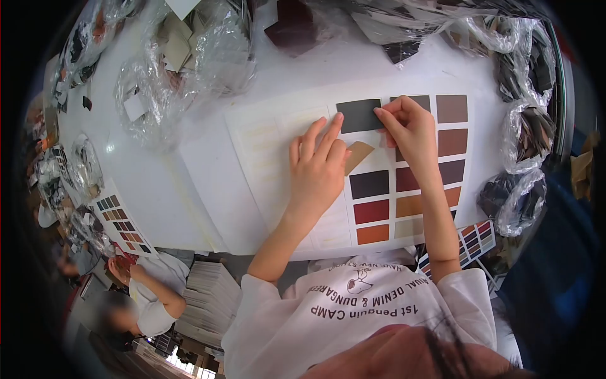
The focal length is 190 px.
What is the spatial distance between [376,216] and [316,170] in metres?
0.18

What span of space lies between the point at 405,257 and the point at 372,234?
4.57 inches

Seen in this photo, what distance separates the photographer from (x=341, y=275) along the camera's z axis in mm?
289

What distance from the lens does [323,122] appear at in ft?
0.86

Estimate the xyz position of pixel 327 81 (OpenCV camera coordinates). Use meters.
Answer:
(0.023, -0.157, 0.248)

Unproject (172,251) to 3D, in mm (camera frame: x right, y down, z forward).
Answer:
(-671, 300, 726)

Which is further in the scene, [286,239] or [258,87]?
[286,239]

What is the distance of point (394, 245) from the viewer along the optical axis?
0.39 meters

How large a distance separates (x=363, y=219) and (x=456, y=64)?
0.34m

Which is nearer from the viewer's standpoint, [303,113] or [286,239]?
[303,113]

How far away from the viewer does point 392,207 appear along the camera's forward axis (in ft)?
1.13

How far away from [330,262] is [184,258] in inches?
29.92

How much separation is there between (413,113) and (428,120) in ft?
0.07

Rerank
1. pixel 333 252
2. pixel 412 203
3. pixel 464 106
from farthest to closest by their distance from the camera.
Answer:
pixel 333 252, pixel 412 203, pixel 464 106

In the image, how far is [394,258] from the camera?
40.3 cm

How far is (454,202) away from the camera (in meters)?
0.33

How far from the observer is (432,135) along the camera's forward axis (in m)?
0.21

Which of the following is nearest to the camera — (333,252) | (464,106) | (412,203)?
(464,106)

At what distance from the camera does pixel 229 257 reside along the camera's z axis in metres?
1.75

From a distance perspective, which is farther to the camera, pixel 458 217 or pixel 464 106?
pixel 458 217

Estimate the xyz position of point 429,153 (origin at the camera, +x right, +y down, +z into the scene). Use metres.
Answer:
(0.153, -0.047, 0.215)

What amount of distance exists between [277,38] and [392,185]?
300mm

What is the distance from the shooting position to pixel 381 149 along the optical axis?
0.29m
